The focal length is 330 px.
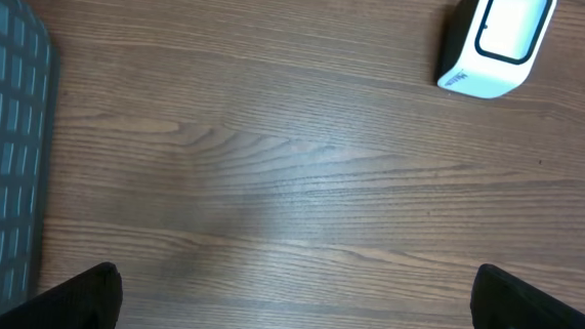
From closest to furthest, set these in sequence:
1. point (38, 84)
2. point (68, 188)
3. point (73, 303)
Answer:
point (73, 303) < point (38, 84) < point (68, 188)

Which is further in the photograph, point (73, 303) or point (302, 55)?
point (302, 55)

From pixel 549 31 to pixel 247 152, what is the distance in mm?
455

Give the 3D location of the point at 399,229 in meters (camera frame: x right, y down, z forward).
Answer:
(0.133, 0.081, 0.416)

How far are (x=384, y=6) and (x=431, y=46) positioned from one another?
0.08 m

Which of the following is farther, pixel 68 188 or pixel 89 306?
pixel 68 188

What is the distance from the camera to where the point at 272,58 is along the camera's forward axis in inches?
16.03

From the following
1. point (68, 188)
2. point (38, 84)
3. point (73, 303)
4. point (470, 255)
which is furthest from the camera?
point (470, 255)

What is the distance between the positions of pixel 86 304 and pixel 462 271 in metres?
0.45

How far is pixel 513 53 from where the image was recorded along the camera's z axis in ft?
1.24

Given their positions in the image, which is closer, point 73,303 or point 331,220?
point 73,303

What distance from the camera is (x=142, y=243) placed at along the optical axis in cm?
37.3

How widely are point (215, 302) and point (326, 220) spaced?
0.16m

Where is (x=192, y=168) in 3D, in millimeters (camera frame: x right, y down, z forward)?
(-117, 5, 386)

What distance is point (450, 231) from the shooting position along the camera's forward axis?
42.5cm

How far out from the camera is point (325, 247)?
1.317 ft

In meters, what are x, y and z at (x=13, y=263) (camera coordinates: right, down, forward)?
(-0.255, 0.091, 0.300)

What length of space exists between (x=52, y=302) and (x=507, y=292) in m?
0.10

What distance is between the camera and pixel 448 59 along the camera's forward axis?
0.41 metres

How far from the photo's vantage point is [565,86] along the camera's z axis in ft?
1.52

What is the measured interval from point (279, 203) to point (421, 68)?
25.5cm

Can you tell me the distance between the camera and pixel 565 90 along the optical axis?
462 mm

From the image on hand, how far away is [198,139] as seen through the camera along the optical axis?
1.275 feet
